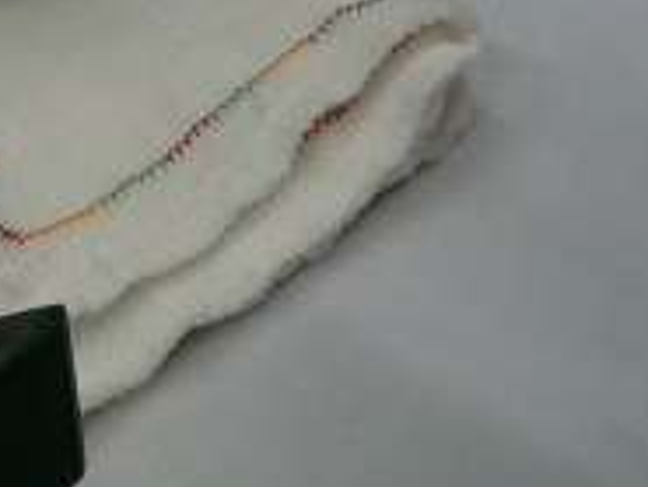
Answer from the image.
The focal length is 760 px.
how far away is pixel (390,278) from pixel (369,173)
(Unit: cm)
2.2

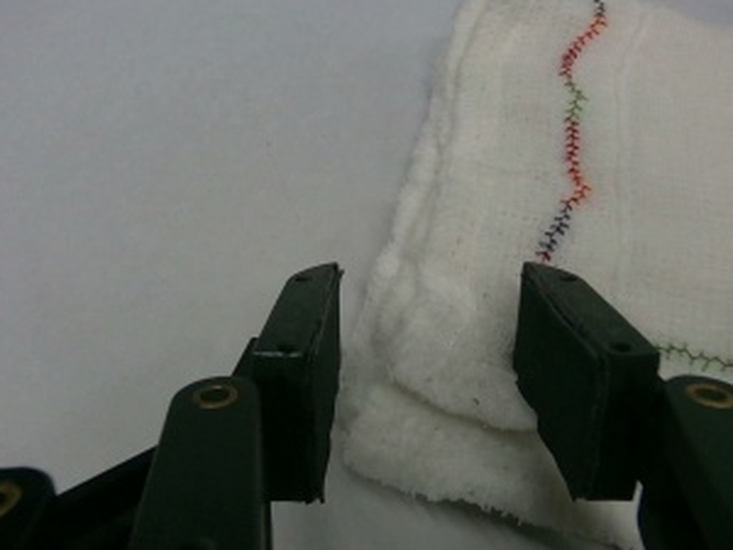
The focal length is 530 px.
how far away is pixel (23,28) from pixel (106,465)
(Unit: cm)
15.6

